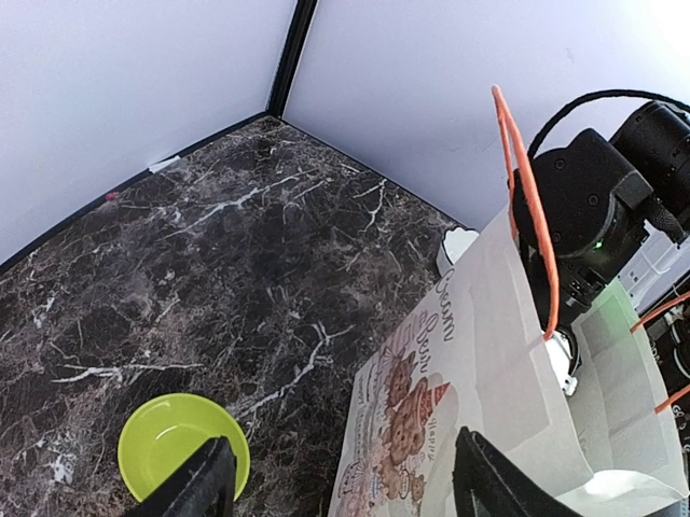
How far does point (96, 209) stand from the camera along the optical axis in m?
0.45

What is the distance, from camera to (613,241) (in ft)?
0.55

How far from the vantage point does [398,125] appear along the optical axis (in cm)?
72.8

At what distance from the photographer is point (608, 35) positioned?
0.43 meters

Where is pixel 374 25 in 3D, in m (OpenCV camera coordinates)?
(0.076, -0.460, 0.624)

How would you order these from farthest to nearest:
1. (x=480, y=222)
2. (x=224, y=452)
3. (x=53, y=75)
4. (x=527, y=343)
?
(x=480, y=222)
(x=53, y=75)
(x=527, y=343)
(x=224, y=452)

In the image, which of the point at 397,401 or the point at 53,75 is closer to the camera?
the point at 397,401

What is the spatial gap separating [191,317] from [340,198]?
33.8 cm

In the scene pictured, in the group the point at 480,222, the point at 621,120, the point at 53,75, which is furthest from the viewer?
the point at 480,222

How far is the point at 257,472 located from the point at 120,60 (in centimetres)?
51.4

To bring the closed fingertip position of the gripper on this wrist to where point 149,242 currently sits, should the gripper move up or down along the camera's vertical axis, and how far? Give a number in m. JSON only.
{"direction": "up", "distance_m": 0.076}

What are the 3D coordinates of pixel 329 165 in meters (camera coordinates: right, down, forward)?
(-0.013, -0.181, 0.694)

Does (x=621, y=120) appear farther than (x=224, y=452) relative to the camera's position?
Yes

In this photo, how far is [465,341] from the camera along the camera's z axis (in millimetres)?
214

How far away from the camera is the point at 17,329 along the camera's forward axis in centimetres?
30.5

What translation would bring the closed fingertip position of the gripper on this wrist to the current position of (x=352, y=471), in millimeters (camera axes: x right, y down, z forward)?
(12, 131, 196)

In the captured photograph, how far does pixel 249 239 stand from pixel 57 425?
344 mm

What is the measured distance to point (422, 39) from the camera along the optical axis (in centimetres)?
60.2

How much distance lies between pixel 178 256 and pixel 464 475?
0.44 metres

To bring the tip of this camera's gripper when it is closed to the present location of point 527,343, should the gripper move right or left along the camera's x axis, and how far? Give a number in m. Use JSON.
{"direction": "right", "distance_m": 0.090}

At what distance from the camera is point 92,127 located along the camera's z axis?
15.77 inches

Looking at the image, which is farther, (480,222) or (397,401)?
(480,222)

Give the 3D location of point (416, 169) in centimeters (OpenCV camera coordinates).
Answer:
(17.3, -19.3, 76.5)

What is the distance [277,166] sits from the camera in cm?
64.1

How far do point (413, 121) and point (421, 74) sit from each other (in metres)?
0.10

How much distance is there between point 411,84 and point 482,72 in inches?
5.69

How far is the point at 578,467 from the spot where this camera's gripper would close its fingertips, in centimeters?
9.8
